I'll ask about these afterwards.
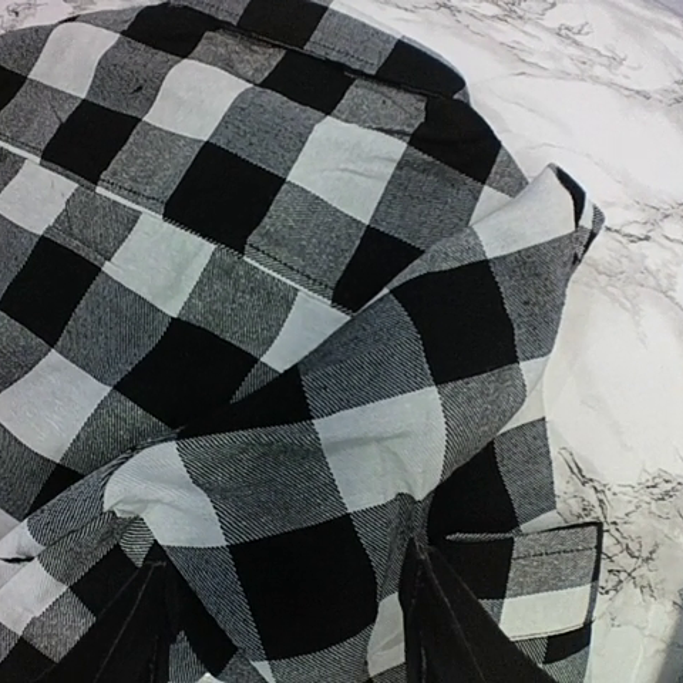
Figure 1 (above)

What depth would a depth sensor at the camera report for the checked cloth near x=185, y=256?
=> ~19.4 cm
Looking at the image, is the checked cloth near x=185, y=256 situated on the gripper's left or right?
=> left
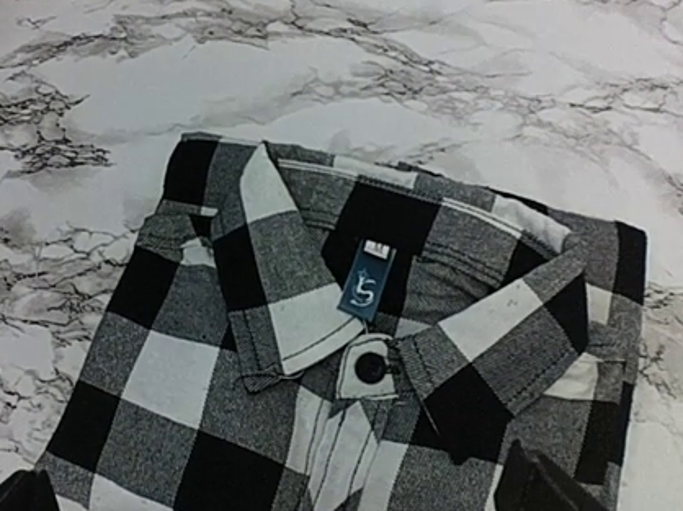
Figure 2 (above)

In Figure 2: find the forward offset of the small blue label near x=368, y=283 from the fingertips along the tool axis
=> ~13.2 cm
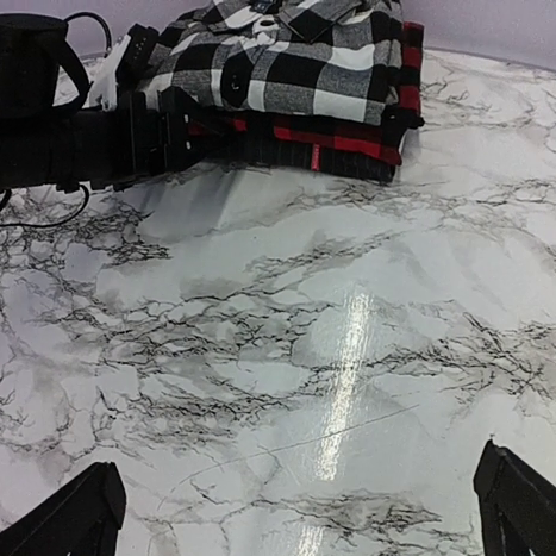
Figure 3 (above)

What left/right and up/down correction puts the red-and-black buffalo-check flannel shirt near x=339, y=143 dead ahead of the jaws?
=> 4.3 cm to the right, then 4.9 cm up
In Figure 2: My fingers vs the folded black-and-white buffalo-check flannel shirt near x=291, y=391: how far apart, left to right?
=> 1.2 cm to the right
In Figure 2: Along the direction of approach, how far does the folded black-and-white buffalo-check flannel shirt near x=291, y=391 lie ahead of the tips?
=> ~10.9 cm
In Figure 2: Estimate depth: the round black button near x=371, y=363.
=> ~21.9 cm
